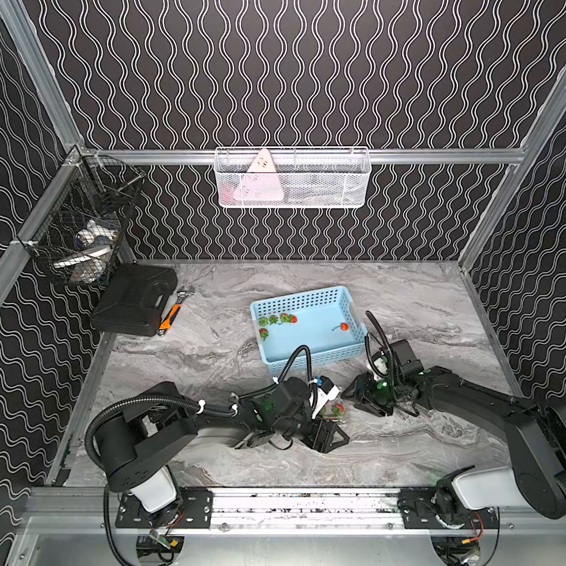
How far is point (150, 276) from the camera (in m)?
1.098
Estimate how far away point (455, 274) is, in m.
1.192
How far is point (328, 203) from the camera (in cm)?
92.9
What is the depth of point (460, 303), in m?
1.115
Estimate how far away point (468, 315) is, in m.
1.085
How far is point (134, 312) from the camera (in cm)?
103.2
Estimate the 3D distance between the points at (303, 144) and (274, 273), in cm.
42.4
